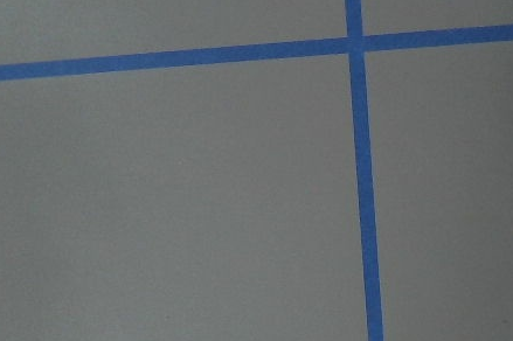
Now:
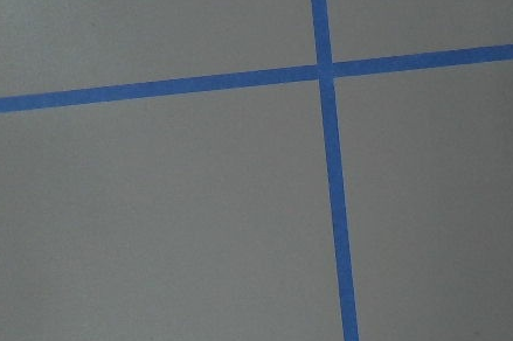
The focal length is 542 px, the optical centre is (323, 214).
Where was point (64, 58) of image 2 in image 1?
[82, 25]
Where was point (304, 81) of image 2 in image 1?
[333, 54]
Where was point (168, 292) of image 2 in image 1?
[186, 271]
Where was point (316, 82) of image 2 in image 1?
[345, 55]
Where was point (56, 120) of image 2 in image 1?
[72, 89]
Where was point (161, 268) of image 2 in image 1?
[179, 246]
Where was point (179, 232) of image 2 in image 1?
[198, 210]
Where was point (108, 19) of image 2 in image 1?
out of view
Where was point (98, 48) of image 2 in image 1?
[118, 14]
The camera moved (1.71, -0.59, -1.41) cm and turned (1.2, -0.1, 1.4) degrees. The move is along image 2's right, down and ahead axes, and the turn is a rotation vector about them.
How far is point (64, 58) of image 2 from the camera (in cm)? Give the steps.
Match in image 1: (82, 25)
Lens distortion: small
Without the rotation = (82, 25) rotated by (-1.2, 0.1, -1.4) degrees = (80, 44)
Shift in x = 80 - 64 = 16 px
Pixels from centre = 80 - 323 = -243 px
Depth = (focal length * move right - pixels from centre * move ahead) / shift = (542 * 1.71 - (-243) * (-1.41)) / 16 = (926.82 - 342.63) / 16 = 584.19 / 16 = 36.5 cm
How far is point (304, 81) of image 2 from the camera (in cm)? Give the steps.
Match in image 1: (333, 54)
Lens distortion: small
Without the rotation = (333, 54) rotated by (-1.2, 0.1, -1.4) degrees = (330, 66)
Shift in x = 330 - 304 = 26 px
Pixels from centre = 330 - 323 = 7 px
Depth = (focal length * move right - pixels from centre * move ahead) / shift = (542 * 1.71 - 7 * (-1.41)) / 26 = (926.82 - (-9.87)) / 26 = 936.69 / 26 = 36.0 cm
